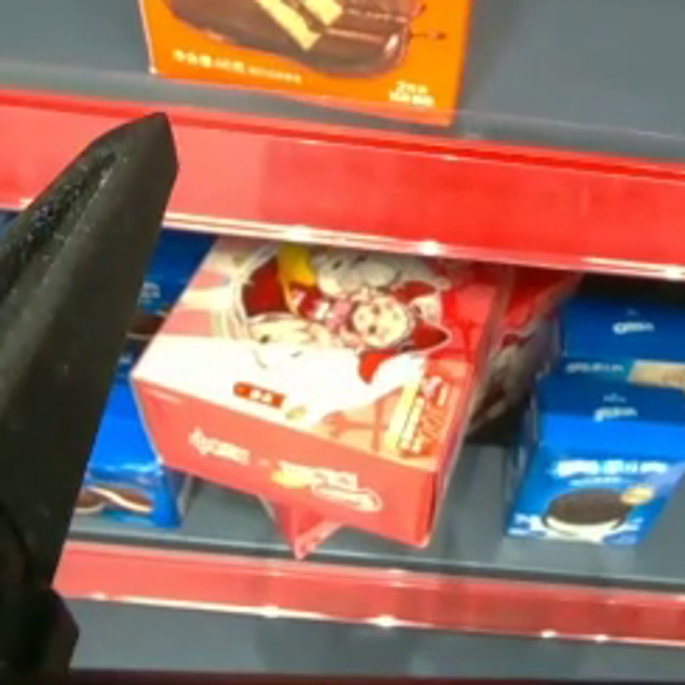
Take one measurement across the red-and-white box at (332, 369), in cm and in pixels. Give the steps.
Physical span ≈ 15.3 cm
Edge pixels: (170, 320), (468, 410)
Apparent span = √((468 − 170)² + (410 − 320)²) = 311 px
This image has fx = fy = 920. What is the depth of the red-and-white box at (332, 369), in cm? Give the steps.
Depth = focal length × physical span / apparent span = 920 × 15.3 / 311 = 45.3 cm
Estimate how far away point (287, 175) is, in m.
0.30
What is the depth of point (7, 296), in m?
0.09
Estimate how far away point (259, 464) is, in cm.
44.9
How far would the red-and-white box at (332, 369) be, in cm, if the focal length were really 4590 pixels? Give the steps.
Depth = focal length × physical span / apparent span = 4590 × 15.3 / 311 = 225.8 cm
